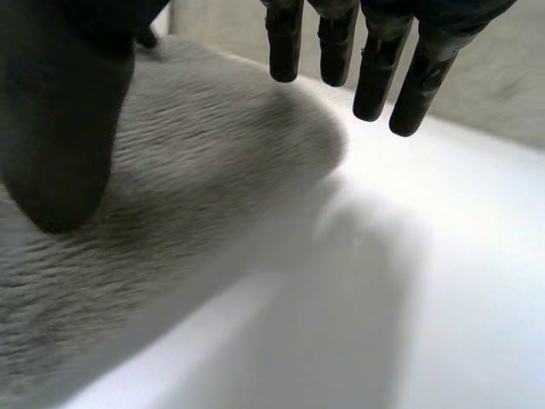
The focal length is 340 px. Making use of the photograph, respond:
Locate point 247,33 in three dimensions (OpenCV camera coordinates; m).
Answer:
(-0.050, -0.379, 0.752)

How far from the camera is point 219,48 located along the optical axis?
0.809 meters

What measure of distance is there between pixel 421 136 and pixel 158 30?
2.357ft

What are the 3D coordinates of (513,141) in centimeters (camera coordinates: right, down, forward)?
(39.1, -9.6, 53.2)

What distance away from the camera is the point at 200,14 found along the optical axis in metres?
0.813

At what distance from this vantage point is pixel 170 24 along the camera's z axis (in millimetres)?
869

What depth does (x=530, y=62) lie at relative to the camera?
493mm

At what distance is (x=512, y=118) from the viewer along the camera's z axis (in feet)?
1.724

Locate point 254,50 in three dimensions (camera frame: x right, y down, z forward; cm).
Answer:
(-3.5, -34.1, 75.6)

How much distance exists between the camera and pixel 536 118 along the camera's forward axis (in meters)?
0.508

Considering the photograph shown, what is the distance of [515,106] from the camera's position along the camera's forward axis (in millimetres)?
519

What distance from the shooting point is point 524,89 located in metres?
0.506

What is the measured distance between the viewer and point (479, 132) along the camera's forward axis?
1.794 feet
